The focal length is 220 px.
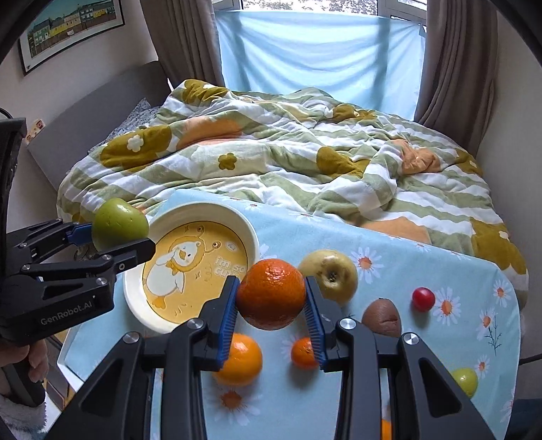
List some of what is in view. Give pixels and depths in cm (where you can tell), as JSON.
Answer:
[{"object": "green apple", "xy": [119, 225], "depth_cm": 13.4}, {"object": "small green fruit", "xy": [465, 380]}, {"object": "red cherry tomato", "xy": [423, 298], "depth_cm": 20.8}, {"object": "mandarin", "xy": [271, 293], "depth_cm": 9.5}, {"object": "tangerine", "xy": [302, 352], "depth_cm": 18.5}, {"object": "orange", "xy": [240, 359], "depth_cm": 17.0}]

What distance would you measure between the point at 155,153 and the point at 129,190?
0.192 m

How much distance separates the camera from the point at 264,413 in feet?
0.537

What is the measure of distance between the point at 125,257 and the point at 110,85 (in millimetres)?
1391

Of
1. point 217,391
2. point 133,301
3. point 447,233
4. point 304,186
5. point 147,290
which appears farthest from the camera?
point 304,186

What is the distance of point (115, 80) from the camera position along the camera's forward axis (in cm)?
85.3

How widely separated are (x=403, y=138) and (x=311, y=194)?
1.764 feet

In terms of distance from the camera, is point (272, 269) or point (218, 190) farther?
point (218, 190)

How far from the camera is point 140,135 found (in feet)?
2.406

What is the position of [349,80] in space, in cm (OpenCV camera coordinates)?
(49.1, -88.2, 109.0)

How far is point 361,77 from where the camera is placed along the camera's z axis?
104.7cm

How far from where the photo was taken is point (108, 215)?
0.132 metres

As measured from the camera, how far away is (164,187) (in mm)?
698

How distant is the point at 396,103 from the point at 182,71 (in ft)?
4.670

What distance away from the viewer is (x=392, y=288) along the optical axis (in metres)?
0.244

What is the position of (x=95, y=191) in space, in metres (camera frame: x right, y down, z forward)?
(-0.707, -0.124, 0.659)

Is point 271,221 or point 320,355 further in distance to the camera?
point 271,221

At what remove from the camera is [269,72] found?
3.984ft
